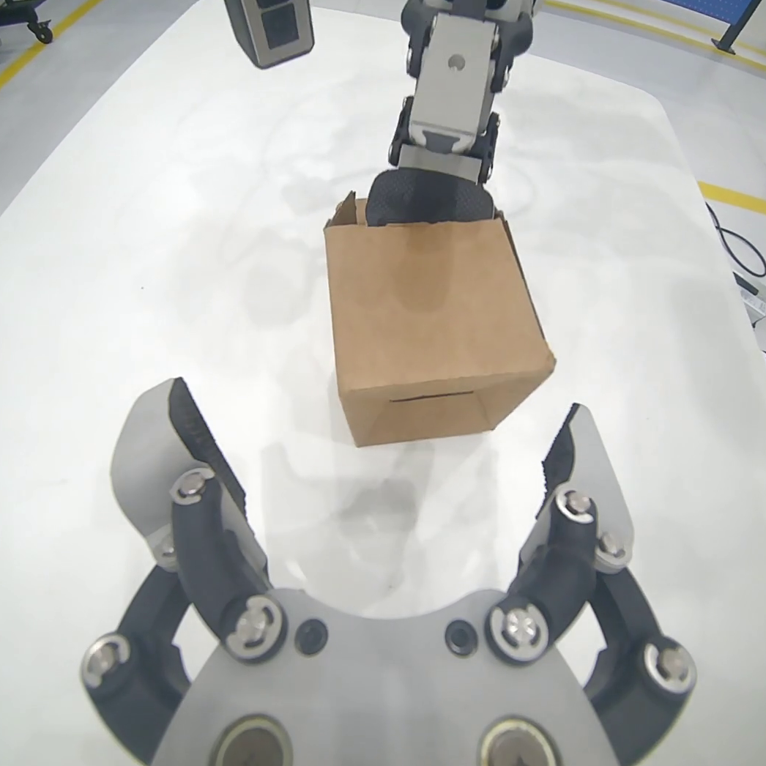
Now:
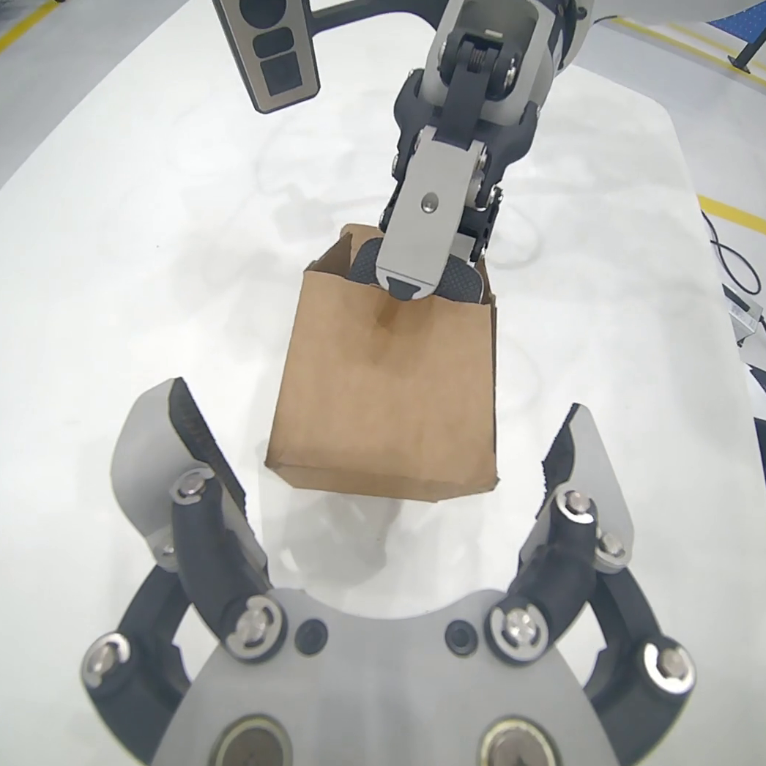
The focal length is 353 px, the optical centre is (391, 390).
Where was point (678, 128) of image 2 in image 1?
[669, 116]
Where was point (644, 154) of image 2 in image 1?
[638, 141]
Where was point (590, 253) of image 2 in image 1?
[592, 244]
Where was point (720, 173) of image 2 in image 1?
[716, 157]
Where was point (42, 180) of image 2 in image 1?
[37, 212]
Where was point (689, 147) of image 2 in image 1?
[682, 133]
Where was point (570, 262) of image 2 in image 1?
[572, 255]
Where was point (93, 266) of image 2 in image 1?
[91, 293]
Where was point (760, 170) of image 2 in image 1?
[755, 150]
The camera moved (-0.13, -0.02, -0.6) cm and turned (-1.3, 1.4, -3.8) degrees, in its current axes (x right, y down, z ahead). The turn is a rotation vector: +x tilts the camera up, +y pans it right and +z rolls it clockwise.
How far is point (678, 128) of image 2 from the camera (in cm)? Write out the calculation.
Same point in image 1: (669, 116)
Lens distortion: too large to triangulate
Estimated depth ≈ 152.4 cm
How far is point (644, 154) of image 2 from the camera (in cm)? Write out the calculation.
Same point in image 1: (638, 141)
Lens distortion: too large to triangulate
Estimated depth ≈ 37.6 cm
